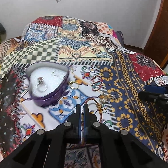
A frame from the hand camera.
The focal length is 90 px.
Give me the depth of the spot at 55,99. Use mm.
164 millimeters
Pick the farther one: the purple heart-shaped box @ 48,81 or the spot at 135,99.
The spot at 135,99
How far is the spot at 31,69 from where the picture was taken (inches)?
7 inches
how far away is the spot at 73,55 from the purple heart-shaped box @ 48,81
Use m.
0.12 meters
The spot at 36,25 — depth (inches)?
17 inches
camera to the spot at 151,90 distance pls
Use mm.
163 millimeters
